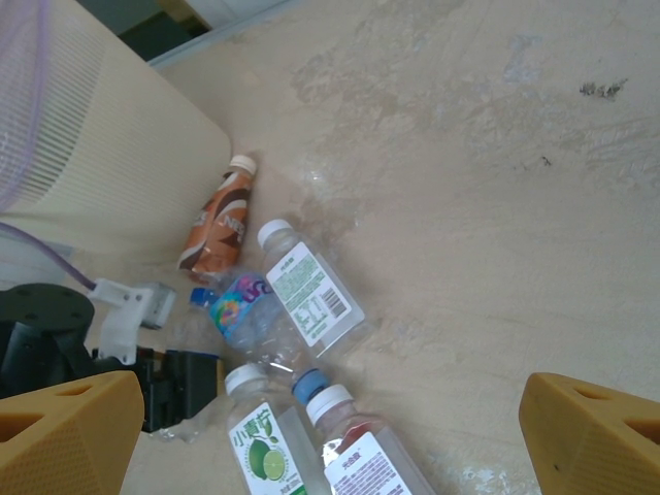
Input: Seen from the camera, to align the gripper with the white-label bottle at pixel <269, 435>, should I move the gripper left or right?
Output: left
Input: When listing objects in order starting from the image's right edge, does the orange-brown bottle at pixel <211, 252> come before or after the gripper?
Output: after
Input: Suppose the lens faces south horizontally: is the orange-brown bottle at pixel <211, 252> more to the west or east of the image centre?
Output: east
